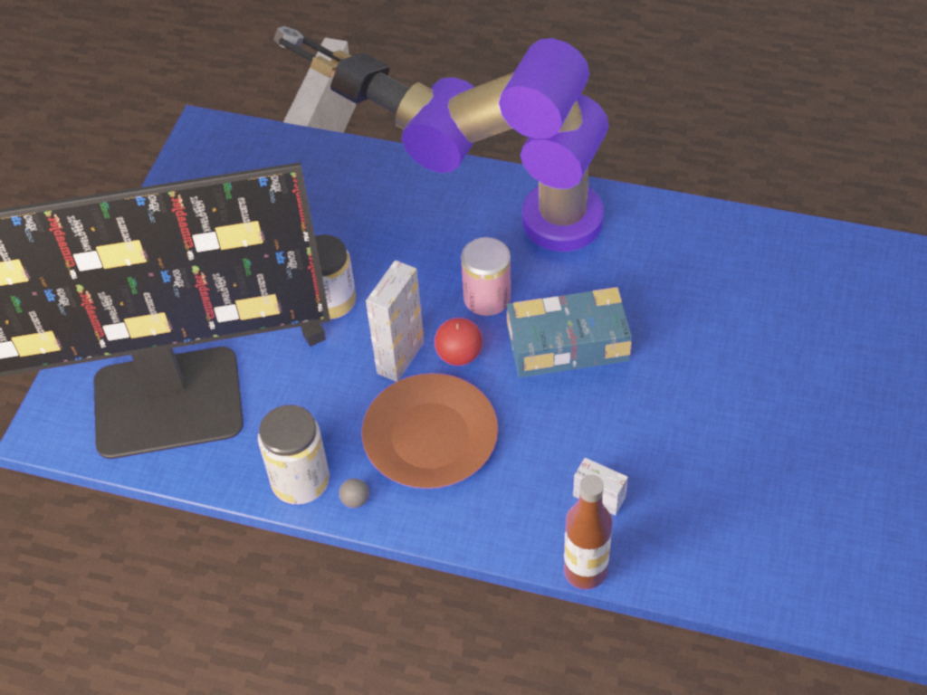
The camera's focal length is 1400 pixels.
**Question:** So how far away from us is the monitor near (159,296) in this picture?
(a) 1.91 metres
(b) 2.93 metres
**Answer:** a

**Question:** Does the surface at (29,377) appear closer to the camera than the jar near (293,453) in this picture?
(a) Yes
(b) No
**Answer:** b

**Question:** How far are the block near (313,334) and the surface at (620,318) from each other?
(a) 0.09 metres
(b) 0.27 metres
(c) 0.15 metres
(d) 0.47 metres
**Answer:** d

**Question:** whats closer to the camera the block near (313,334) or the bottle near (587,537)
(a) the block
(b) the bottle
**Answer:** b

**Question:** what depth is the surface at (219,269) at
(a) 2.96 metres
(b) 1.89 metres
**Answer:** b

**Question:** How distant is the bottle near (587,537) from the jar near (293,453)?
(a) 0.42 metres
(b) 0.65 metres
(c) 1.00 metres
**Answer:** a

